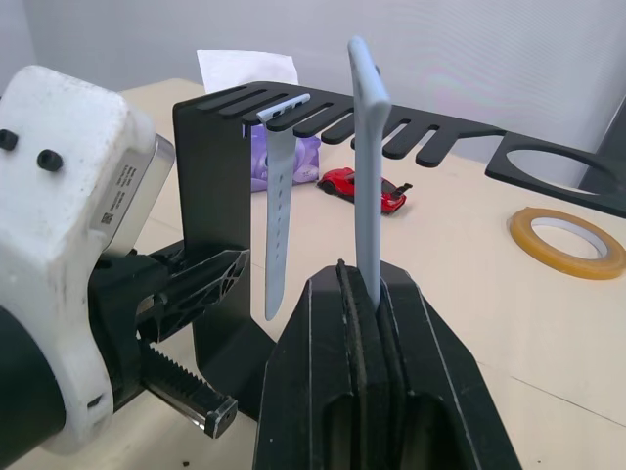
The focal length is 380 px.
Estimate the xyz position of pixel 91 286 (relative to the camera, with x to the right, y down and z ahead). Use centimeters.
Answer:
(-6.4, 1.6, 11.0)

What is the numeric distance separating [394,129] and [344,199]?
0.32 metres

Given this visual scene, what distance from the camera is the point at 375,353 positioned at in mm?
62

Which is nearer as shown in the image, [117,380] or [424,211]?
[117,380]

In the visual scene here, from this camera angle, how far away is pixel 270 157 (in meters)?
0.14

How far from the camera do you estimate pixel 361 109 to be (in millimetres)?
63

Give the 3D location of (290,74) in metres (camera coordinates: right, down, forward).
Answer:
(-0.027, -0.184, 0.453)

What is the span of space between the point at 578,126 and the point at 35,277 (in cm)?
74.8

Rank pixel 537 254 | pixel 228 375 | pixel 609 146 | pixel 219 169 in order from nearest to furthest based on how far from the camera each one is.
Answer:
pixel 219 169, pixel 228 375, pixel 537 254, pixel 609 146

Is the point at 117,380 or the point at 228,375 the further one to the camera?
the point at 228,375

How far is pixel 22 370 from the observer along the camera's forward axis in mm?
96

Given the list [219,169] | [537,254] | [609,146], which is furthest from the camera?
[609,146]

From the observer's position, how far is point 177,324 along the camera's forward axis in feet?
0.50

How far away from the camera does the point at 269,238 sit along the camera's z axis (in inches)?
6.28

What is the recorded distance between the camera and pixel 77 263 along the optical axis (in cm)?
9.5

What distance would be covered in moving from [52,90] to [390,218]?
1.157 ft

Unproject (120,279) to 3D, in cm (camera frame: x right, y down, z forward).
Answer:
(-6.0, 1.5, 11.9)

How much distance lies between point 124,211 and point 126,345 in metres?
0.04

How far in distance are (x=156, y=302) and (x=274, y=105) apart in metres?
0.08

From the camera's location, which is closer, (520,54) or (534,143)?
(534,143)

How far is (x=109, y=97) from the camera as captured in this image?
0.315 feet

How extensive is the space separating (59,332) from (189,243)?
0.07m

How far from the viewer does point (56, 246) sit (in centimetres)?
9.0
